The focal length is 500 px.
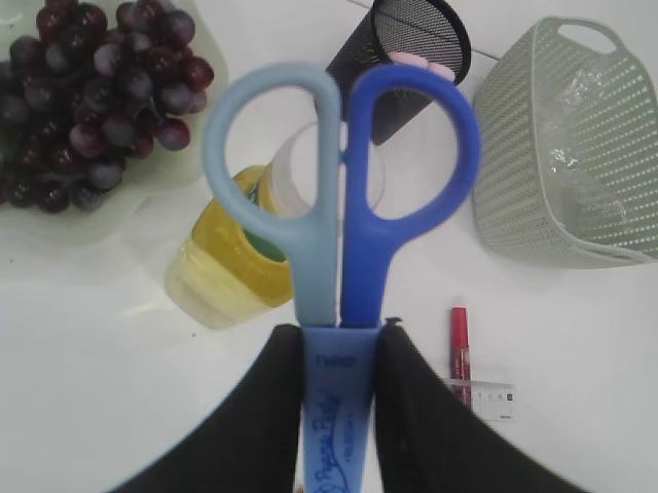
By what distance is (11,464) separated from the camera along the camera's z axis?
27.6 centimetres

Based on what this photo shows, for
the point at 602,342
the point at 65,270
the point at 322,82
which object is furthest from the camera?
the point at 602,342

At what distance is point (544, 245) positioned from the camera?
394 mm

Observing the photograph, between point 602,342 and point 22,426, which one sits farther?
point 602,342

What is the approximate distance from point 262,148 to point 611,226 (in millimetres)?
326

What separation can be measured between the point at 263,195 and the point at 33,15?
273 mm

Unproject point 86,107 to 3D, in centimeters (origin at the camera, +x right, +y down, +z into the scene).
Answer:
(-12.9, -6.5, 27.0)

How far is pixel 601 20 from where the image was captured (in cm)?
61.9

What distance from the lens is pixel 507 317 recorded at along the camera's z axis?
17.26 inches

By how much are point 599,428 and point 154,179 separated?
16.73 inches

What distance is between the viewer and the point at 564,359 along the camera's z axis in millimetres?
451

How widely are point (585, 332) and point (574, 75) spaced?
0.245m

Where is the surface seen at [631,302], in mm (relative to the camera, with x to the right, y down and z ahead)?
(299, 72, 505)

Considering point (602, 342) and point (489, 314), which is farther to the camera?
point (602, 342)

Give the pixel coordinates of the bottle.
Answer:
(231,271)

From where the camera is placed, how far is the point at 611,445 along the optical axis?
448mm

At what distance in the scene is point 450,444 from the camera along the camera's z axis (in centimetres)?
7.2

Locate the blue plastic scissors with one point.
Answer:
(339, 236)

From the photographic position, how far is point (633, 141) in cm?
48.1
